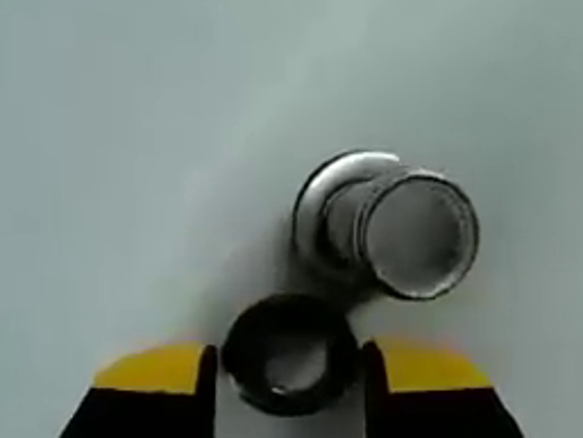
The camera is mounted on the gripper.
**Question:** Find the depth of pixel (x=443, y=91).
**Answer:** 0.137 m

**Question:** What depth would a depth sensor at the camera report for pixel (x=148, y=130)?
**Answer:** 0.138 m

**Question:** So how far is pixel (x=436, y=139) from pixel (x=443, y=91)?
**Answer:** 0.015 m

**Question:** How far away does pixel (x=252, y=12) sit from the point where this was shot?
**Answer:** 0.137 m

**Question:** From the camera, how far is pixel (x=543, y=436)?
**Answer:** 0.138 m

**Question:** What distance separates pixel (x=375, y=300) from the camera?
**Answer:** 0.138 m

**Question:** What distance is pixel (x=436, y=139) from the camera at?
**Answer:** 0.137 m

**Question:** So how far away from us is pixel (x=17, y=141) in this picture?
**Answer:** 0.139 m

